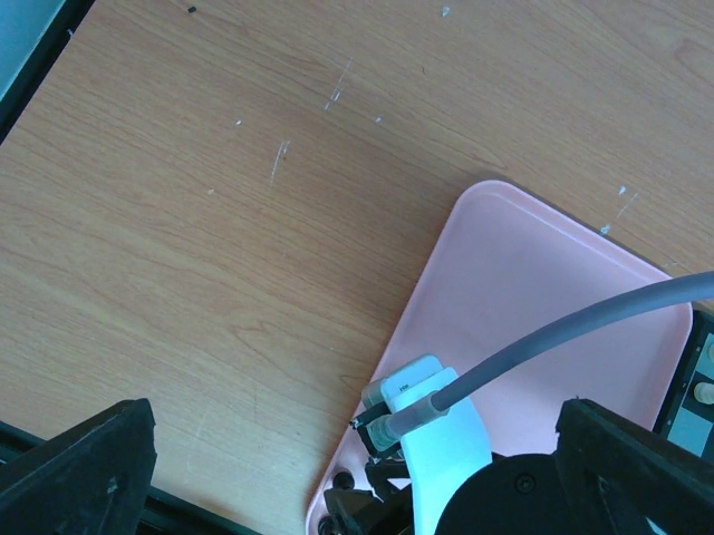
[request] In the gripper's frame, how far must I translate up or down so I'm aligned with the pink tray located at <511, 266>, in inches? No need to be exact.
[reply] 3 inches down.
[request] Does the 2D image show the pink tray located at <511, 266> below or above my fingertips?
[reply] Above.
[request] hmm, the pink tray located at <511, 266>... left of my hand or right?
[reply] Right.
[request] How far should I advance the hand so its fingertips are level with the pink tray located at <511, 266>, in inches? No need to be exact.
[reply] 9 inches.
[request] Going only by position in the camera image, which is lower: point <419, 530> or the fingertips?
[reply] Point <419, 530>.
